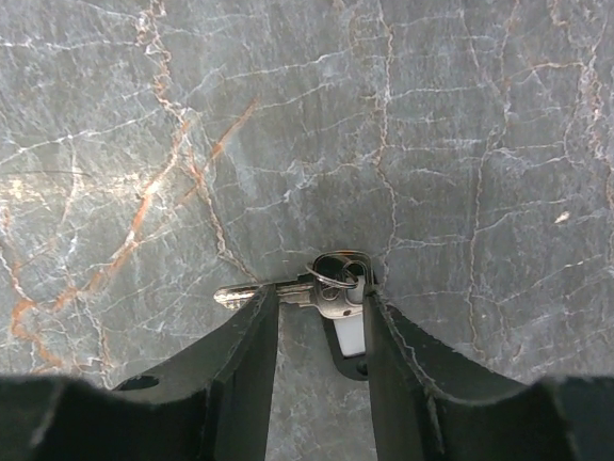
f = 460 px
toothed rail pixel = Not in this picture
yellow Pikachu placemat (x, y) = Yellow Pikachu placemat not visible
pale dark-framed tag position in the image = [351, 338]
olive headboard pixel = Not in frame
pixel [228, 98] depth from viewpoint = 137 mm
